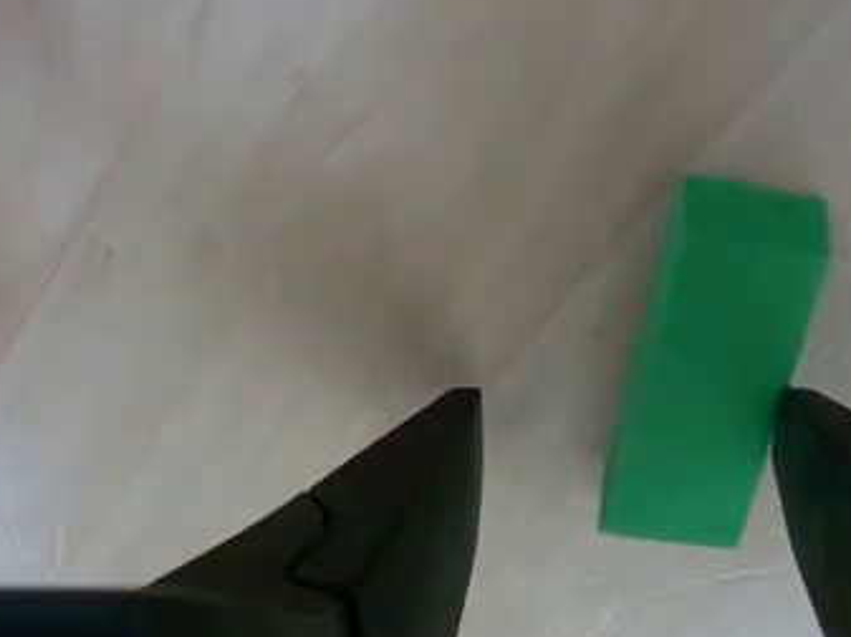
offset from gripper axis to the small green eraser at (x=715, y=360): Right: 0.013 meters, up: 0.011 meters.
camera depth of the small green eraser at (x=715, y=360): 0.103 meters.
